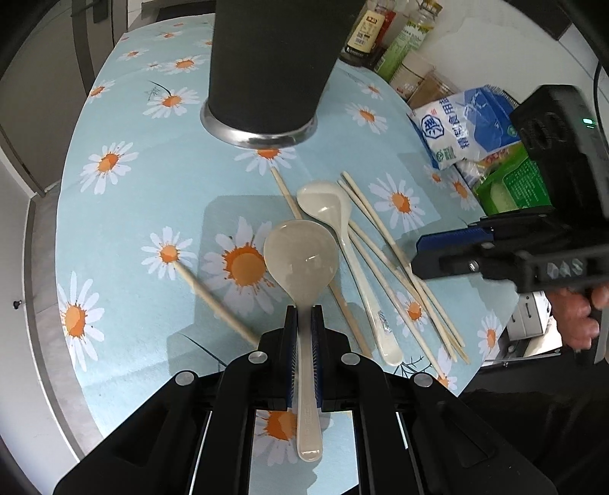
Question: Tell me the distance from the camera to point [469, 350].
Answer: 17.7 centimeters

Question: Looking at this photo, is the blue-and-white bag at pixel [464, 126] or the held spoon at pixel [300, 259] farther from where the picture was taken?
Answer: the blue-and-white bag

Question: Camera distance of point [465, 351]?
Answer: 17.5 centimeters

Question: How far away does point [181, 205] sit from the point where this was shot?
Answer: 14.9 centimeters

